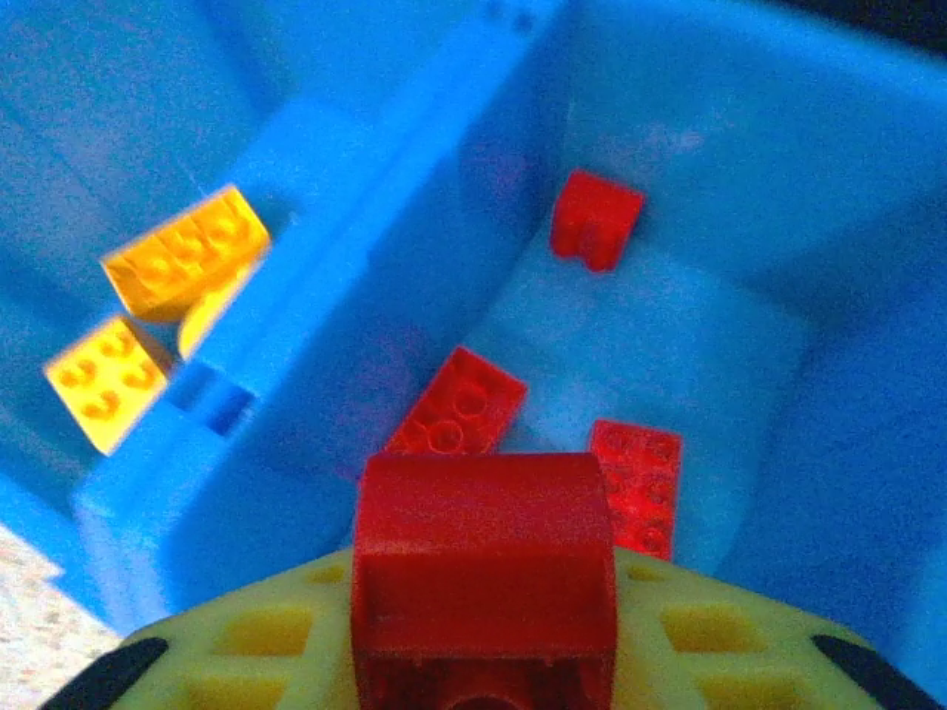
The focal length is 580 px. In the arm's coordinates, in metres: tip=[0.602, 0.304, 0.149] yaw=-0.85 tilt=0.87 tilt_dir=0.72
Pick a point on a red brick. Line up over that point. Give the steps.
Red brick: at (483, 548)
Spot straight below the gripper: (484, 576)
Gap right in the picture ≈ 0.000 m
Gap up in the picture ≈ 0.001 m
Picture right, in the arm's axes = (cos(yaw), sin(yaw)) = (cos(-0.85), sin(-0.85)) = (0.660, -0.751)
Picture up, in the arm's axes = (-sin(yaw), cos(yaw)) = (0.751, 0.660)
Move = gap right × picture right + gap up × picture up = 0.000 × (0.660, -0.751) + 0.001 × (0.751, 0.660) = (0.001, 0.001) m
New position = tip + move = (0.602, 0.304) + (0.001, 0.001) = (0.603, 0.305) m
Distance to move = √(0.001² + 0.001²) = 0.001 m
Lined up already (within 0.02 m)? 0.001 < 0.02, so yes
